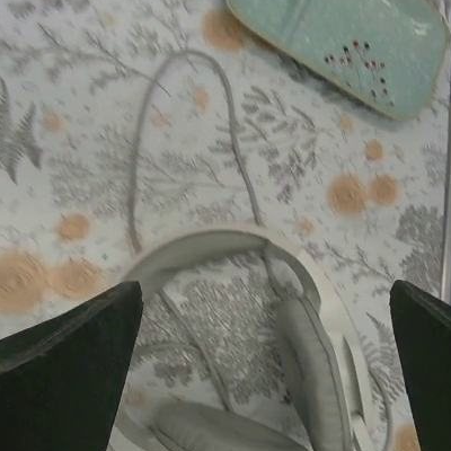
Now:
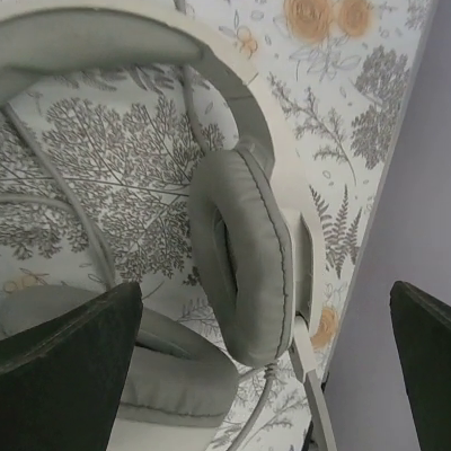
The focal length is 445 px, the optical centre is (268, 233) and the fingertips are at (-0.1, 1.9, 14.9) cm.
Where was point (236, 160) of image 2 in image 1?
[296, 304]
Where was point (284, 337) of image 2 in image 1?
[345, 429]
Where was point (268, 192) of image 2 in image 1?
[318, 322]
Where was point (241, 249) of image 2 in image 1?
[304, 364]
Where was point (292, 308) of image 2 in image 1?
[346, 405]
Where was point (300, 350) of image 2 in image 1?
[359, 440]
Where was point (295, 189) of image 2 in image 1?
[337, 318]
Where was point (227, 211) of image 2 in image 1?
[293, 339]
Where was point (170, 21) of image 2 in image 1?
[244, 229]
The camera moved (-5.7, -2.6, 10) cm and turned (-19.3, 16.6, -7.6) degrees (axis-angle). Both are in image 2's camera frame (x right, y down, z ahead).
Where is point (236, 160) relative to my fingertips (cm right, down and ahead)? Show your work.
Match in image 1: (296, 304)
Lens distortion: small
With the camera's turn undone = (296, 304) rotated by (19.3, -16.6, 7.6) degrees = (165, 146)
Shift in x = 165 − 236 = -71 px
Pixels from centre = 165 − 268 = -103 px
Depth = (focal length × move right − pixels from centre × move ahead) / shift = (445 × (-5.7) − (-103) × 10) / (-71) = (-2536.5 − (-1030)) / (-71) = -1506.5 / (-71) = 21.2 cm
Right of the camera = (x − centre x) × depth / focal length = (236 − 268) × 21.2 / 445 = -1.5 cm
Down from the camera = (y − centre y) × depth / focal length = (160 − 233) × 21.2 / 445 = -3.5 cm
From the fingertips = (right, down, depth) − fingertips = (-1.5, -3.5, 21.2) − (-0.1, 1.9, 14.9) = (-1.4, -5.4, 6.3) cm
Would the fingertips close on that exact spot? no
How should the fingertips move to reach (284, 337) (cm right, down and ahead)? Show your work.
Match in image 1: (345, 429)
Lens distortion: small
With the camera's turn undone = (345, 429) rotated by (19.3, -16.6, 7.6) degrees = (198, 267)
Shift in x = 198 − 284 = -86 px
Pixels from centre = 198 − 268 = -70 px
Depth = (focal length × move right − pixels from centre × move ahead) / shift = (445 × (-5.7) − (-70) × 10) / (-86) = (-2536.5 − (-700)) / (-86) = -1836.5 / (-86) = 21.4 cm
Right of the camera = (x − centre x) × depth / focal length = (284 − 268) × 21.4 / 445 = 0.8 cm
Down from the camera = (y − centre y) × depth / focal length = (337 − 233) × 21.4 / 445 = 5.0 cm
From the fingertips = (right, down, depth) − fingertips = (0.8, 5.0, 21.4) − (-0.1, 1.9, 14.9) = (0.9, 3.1, 6.5) cm
Would the fingertips close on that exact spot? no
